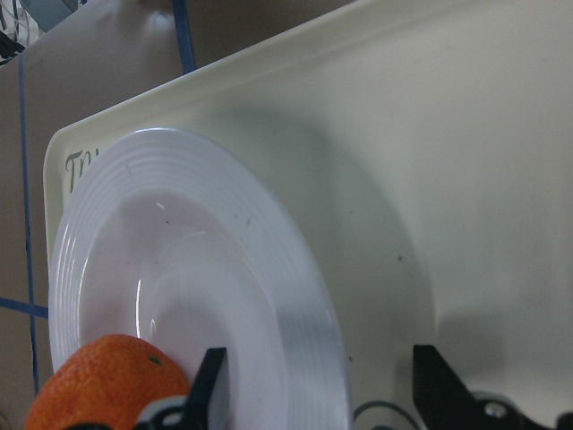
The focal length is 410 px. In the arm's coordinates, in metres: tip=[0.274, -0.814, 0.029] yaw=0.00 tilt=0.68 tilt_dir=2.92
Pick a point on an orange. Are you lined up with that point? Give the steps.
Orange: at (118, 372)
Going straight down, the gripper lands at: (319, 367)
Gap right in the image ≈ -0.091 m
Gap up in the image ≈ -0.011 m
Image right, in the arm's axes = (cos(yaw), sin(yaw)) = (cos(0.00), sin(0.00)) = (1.000, 0.000)
Image up, in the arm's axes = (-sin(yaw), cos(yaw)) = (0.000, 1.000)
Move = gap right × image right + gap up × image up = -0.091 × (1.000, 0.000) + (-0.011) × (0.000, 1.000) = (-0.091, -0.011) m
Target = tip + move = (0.274, -0.814) + (-0.091, -0.011) = (0.183, -0.825) m
Length of the move = √((-0.091)² + (-0.011)²) = 0.092 m
Lined up (within 0.02 m)? 0.092 ≥ 0.02, so no
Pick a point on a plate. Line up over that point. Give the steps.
Plate: at (180, 255)
Going straight down, the gripper lands at: (319, 367)
Gap right in the image ≈ -0.097 m
Gap up in the image ≈ 0.040 m
Image right, in the arm's axes = (cos(yaw), sin(yaw)) = (cos(0.00), sin(0.00)) = (1.000, 0.000)
Image up, in the arm's axes = (-sin(yaw), cos(yaw)) = (0.000, 1.000)
Move = gap right × image right + gap up × image up = -0.097 × (1.000, 0.000) + 0.040 × (0.000, 1.000) = (-0.097, 0.040) m
Target = tip + move = (0.274, -0.814) + (-0.097, 0.040) = (0.177, -0.774) m
Length of the move = √((-0.097)² + 0.040²) = 0.105 m
Lined up to begin with (within 0.02 m)? 0.105 ≥ 0.02, so no
